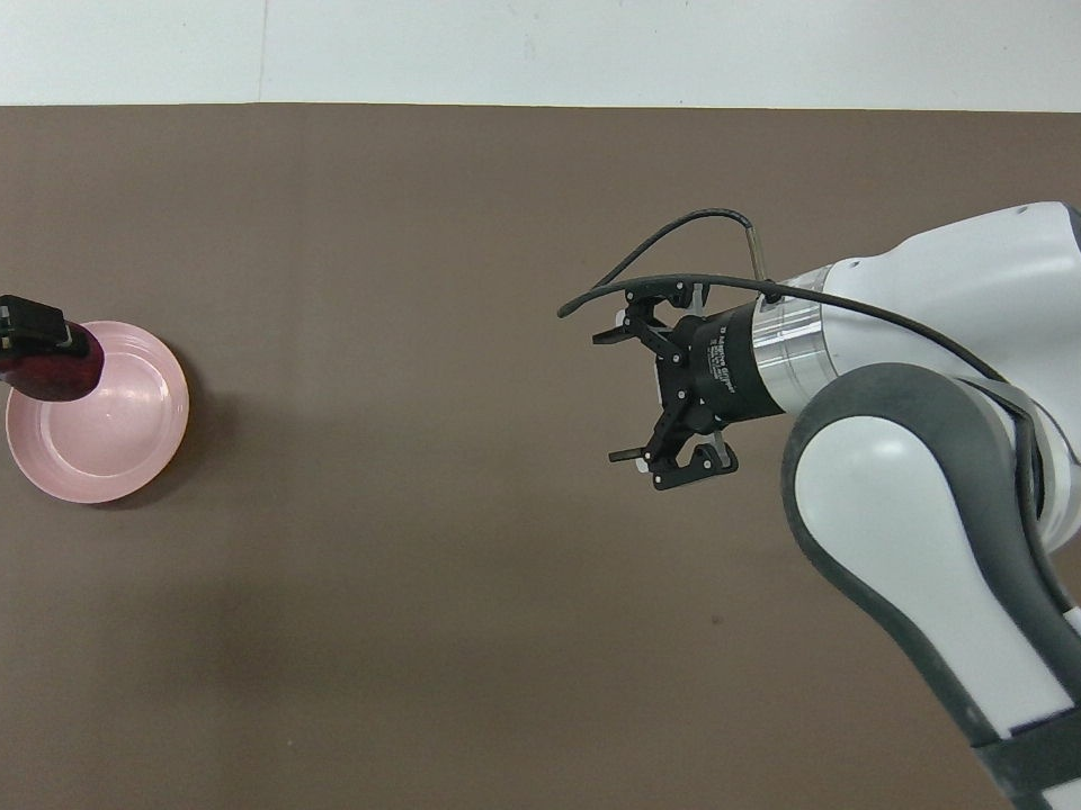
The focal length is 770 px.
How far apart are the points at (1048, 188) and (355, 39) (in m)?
0.86
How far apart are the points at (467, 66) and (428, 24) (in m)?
0.08
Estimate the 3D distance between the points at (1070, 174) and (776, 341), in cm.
71.7
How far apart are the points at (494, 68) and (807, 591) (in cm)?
71.6
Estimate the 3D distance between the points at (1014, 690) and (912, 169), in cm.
78.1
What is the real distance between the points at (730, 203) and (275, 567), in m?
0.67
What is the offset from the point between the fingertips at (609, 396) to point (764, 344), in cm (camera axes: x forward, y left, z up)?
-15.9, -8.5, 2.9
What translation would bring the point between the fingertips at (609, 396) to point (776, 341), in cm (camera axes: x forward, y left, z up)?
-16.6, -9.1, 3.0
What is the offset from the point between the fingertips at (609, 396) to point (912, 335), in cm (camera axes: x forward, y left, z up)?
-22.2, -14.6, 2.8
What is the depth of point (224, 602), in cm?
83.9
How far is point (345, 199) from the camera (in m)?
0.91
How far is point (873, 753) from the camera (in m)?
0.83
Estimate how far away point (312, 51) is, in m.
0.94
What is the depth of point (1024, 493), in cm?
31.5
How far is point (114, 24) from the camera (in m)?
0.94
